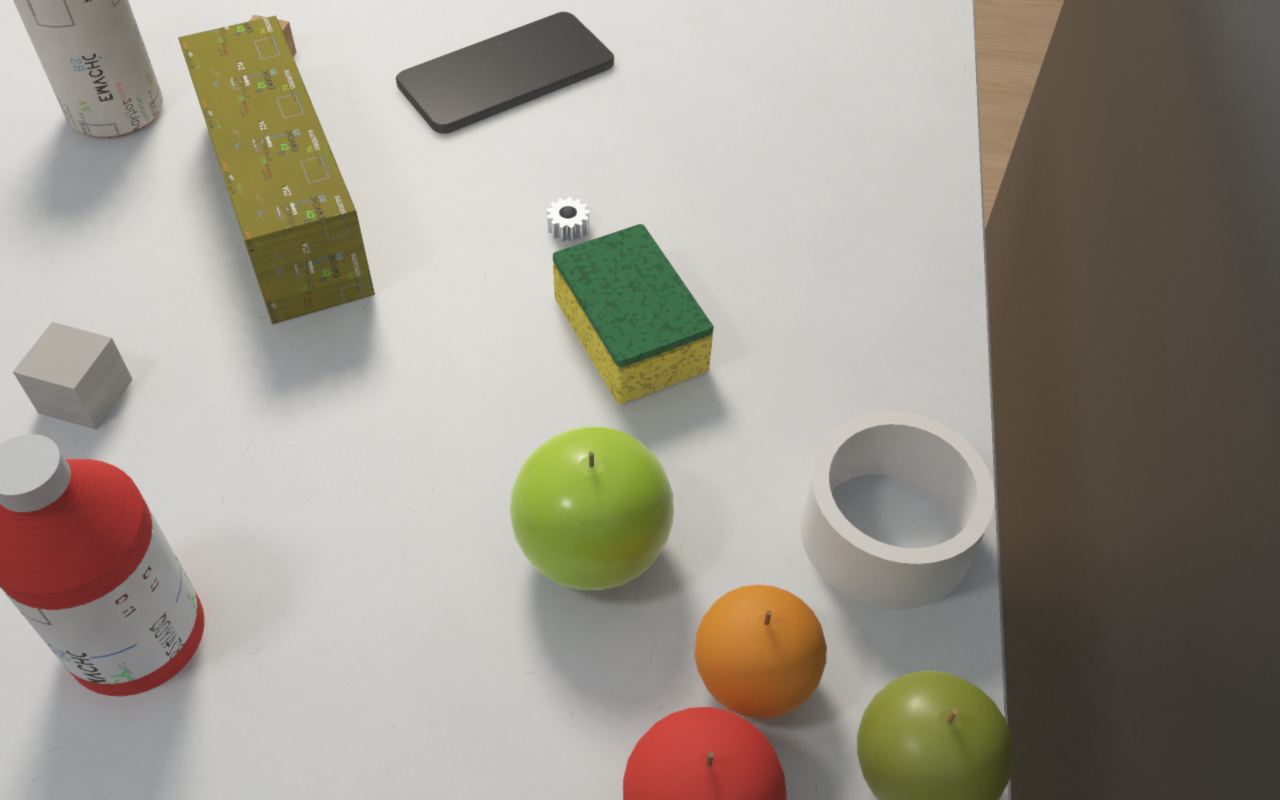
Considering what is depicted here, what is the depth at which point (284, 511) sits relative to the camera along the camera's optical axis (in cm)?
66.7

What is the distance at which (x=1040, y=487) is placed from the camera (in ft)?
3.209

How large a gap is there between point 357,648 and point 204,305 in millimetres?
261

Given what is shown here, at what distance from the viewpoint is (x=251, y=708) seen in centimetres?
59.9

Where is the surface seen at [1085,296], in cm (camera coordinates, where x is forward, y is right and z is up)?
(91.9, 33.4, 7.8)

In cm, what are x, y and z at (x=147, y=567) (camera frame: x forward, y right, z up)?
(55.0, -22.1, -7.5)

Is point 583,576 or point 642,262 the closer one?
point 583,576

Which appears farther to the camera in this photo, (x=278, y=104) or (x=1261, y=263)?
(x=278, y=104)

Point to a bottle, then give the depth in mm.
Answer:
(93, 569), 521 mm

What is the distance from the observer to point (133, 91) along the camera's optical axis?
2.707ft

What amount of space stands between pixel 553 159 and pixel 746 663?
0.414 metres

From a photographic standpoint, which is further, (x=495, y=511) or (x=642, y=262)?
(x=642, y=262)

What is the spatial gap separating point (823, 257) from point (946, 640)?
0.272m

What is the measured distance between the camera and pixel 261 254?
27.60 inches

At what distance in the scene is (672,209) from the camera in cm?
81.5

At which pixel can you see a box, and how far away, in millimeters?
(278, 169), 724 millimeters

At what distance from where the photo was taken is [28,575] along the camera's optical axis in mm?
515

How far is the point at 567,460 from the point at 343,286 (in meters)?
0.228

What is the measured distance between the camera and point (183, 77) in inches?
34.88
